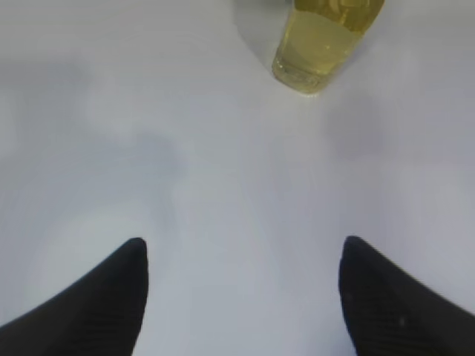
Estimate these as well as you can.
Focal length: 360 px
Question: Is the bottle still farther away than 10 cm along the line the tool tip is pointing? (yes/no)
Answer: yes

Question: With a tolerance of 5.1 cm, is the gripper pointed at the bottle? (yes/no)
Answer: no

